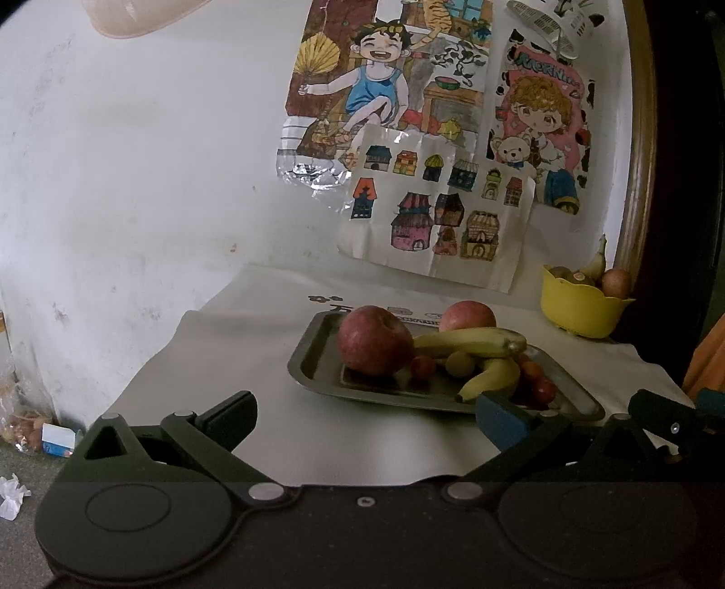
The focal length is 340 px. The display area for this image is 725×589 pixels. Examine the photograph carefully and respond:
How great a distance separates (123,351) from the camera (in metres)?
0.69

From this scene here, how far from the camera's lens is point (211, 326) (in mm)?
345

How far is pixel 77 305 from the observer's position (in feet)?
2.11

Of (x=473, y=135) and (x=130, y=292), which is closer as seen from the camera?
(x=473, y=135)

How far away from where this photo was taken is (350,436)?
0.764 ft

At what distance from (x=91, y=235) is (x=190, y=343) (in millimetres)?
594

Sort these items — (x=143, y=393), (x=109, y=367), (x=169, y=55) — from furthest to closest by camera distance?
(x=109, y=367), (x=169, y=55), (x=143, y=393)

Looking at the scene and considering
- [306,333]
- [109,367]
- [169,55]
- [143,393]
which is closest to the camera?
[143,393]

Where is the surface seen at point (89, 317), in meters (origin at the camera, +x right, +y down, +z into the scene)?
(-0.705, 0.016, 0.655)

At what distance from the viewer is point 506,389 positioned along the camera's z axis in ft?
0.92

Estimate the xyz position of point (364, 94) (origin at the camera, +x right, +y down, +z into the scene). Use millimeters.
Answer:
(-2, -411, 550)

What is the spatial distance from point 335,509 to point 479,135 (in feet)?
2.28

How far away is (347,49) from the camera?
515 mm

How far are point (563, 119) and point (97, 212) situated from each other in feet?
3.54

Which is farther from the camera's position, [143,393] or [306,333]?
[306,333]

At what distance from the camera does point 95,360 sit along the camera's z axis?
0.69 metres

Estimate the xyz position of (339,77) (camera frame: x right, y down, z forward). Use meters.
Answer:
(-0.050, -0.446, 0.533)

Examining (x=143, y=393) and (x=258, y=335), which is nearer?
(x=143, y=393)

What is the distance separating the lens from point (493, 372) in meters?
0.29

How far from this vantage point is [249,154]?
1.887ft

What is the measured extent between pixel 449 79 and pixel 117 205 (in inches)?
29.78

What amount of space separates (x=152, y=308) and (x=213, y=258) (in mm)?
202

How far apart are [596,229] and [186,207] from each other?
91.1cm
